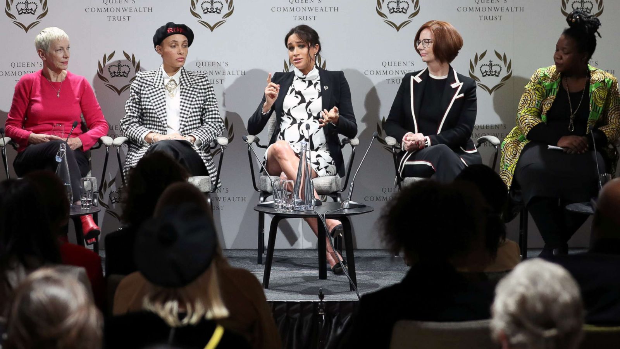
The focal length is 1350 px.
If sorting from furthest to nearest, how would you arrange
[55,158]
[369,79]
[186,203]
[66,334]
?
[369,79] → [55,158] → [186,203] → [66,334]

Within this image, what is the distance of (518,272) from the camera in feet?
6.89

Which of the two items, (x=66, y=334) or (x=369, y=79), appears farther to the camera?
(x=369, y=79)

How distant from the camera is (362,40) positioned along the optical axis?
9.84 meters

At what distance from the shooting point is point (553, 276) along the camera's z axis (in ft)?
6.79

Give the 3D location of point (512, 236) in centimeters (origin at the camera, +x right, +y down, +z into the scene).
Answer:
(151, 46, 1004)

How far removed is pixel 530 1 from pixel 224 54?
2.26 m

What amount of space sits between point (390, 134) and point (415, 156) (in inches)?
16.7

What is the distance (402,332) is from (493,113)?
734cm

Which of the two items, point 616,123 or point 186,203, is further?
point 616,123

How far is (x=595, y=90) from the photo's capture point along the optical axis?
8492 millimetres

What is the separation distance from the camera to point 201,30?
9.82 metres

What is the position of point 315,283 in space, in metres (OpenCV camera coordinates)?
(0.03, 0.62, 7.61)

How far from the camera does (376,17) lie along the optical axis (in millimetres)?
9812

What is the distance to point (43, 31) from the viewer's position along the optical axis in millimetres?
9109

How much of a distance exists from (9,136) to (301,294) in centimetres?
282

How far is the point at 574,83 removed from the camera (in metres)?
8.60

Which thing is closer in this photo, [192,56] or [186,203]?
[186,203]

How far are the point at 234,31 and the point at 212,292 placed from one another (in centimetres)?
732

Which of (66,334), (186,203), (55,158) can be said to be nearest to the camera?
(66,334)

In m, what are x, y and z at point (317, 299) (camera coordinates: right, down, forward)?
(0.04, 0.62, 6.71)

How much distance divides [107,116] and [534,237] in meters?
3.28

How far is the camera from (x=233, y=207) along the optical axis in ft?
32.9
